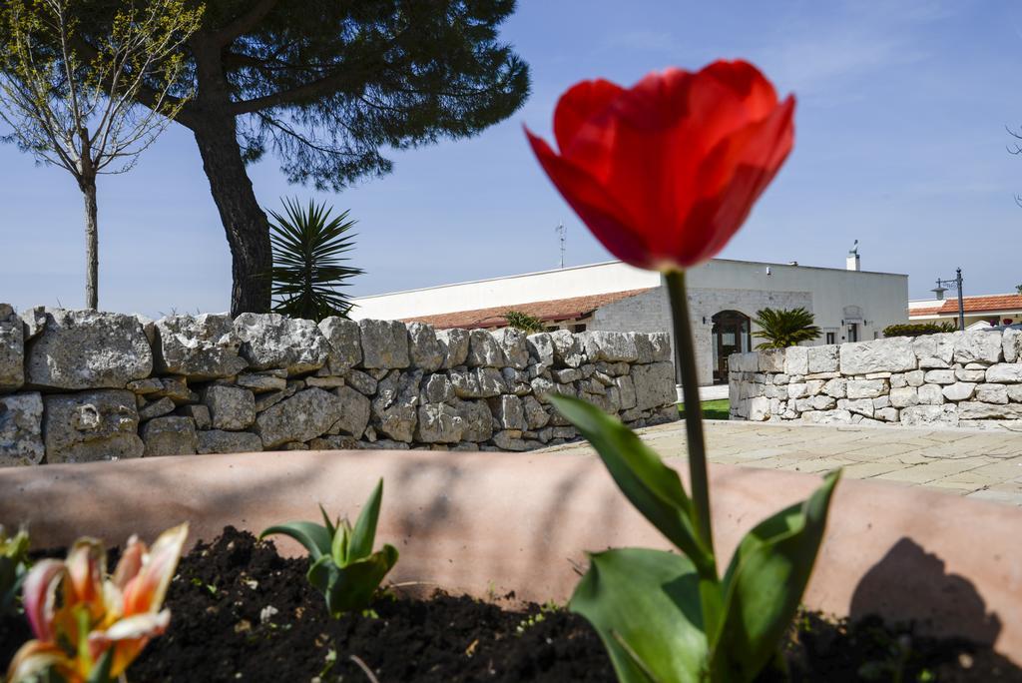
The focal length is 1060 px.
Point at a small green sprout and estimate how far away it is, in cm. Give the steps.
Location: (343, 556)
Edge pixels: (322, 506), (366, 607)
Span in the image = √((366 − 322)² + (607 − 506)²) = 110 px
Actual span ≈ 9.0 cm
Depth = focal length × actual span ÷ span in the image = 1060 × 9.0 ÷ 110 = 86.7 cm
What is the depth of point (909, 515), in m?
0.817
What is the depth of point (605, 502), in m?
0.904
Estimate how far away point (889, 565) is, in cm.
80.4
